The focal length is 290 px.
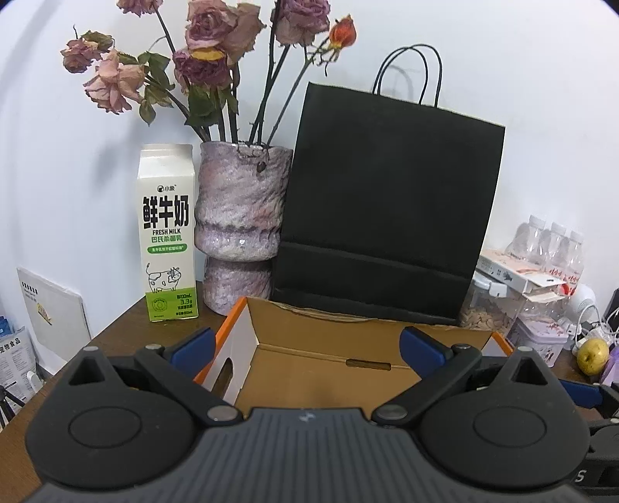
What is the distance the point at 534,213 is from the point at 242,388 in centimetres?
53.5

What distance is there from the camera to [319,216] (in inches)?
13.46

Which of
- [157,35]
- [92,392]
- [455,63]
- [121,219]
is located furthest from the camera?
[121,219]

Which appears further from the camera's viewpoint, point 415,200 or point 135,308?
point 135,308

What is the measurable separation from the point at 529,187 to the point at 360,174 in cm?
33.1

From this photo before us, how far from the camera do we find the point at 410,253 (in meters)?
0.338

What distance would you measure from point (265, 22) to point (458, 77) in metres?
0.323

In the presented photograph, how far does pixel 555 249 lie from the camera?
39.6cm

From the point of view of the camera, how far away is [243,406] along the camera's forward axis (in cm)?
25.3

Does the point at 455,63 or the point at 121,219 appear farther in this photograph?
the point at 121,219

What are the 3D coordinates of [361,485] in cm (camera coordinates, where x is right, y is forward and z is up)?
(0.9, 3.8, -3.9)

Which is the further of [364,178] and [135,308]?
[135,308]

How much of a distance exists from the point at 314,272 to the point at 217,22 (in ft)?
0.994

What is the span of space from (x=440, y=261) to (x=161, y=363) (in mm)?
331

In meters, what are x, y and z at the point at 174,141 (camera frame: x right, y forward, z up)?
(-0.235, 0.439, 0.204)

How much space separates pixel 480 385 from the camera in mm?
80

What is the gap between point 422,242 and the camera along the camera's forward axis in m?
0.331

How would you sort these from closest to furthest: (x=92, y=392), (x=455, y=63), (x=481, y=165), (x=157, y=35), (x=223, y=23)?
(x=92, y=392), (x=223, y=23), (x=481, y=165), (x=455, y=63), (x=157, y=35)

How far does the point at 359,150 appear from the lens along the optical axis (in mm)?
313

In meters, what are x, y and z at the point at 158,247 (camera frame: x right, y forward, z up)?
(-0.185, 0.321, 0.014)

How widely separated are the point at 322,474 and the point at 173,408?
0.038 metres

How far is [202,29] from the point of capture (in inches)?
7.45

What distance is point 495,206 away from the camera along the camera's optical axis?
40.7 centimetres
